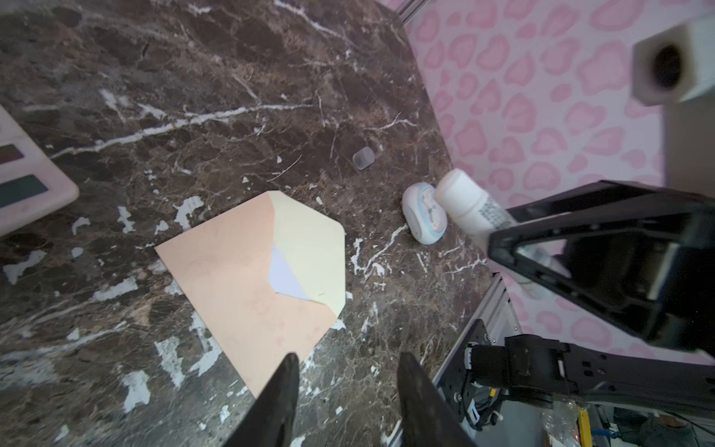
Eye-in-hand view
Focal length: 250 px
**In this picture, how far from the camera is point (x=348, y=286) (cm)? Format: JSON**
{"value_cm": 32.5}

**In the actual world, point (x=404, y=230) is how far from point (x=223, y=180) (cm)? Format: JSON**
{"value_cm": 29.5}

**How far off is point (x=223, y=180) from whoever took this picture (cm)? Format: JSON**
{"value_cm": 25.3}

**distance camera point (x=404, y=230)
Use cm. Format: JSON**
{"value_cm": 43.8}

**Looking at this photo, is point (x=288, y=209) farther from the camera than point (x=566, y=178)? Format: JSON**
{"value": false}

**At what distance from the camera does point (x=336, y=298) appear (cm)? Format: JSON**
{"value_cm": 30.5}

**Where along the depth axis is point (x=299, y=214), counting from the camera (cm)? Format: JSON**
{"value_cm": 29.5}

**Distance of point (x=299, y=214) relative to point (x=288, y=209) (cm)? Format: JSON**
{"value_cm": 1.4}

